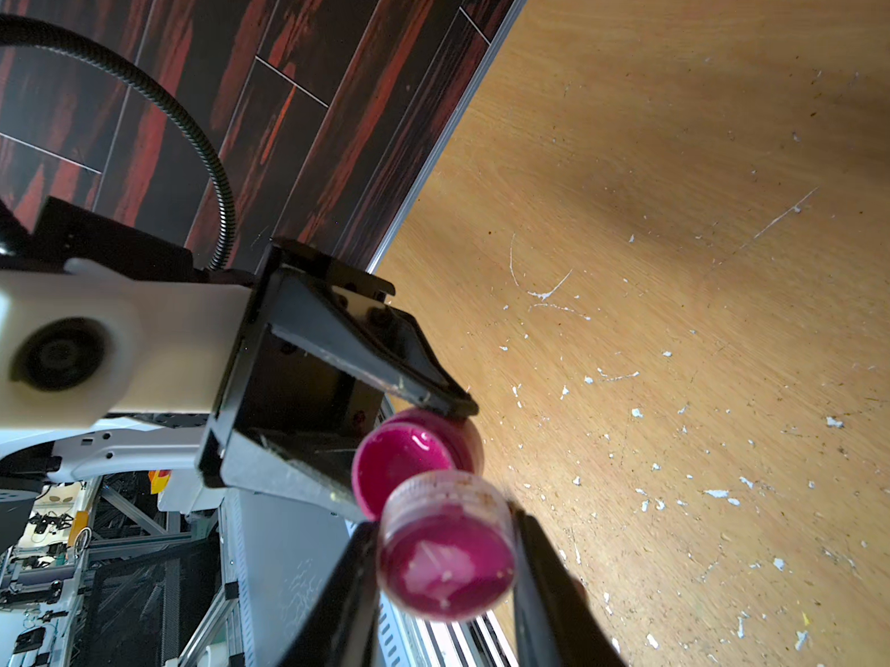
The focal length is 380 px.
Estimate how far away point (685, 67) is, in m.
0.356
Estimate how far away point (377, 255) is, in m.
0.742
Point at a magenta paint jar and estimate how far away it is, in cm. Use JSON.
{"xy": [448, 526], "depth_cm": 7.9}
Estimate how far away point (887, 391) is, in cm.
22.6
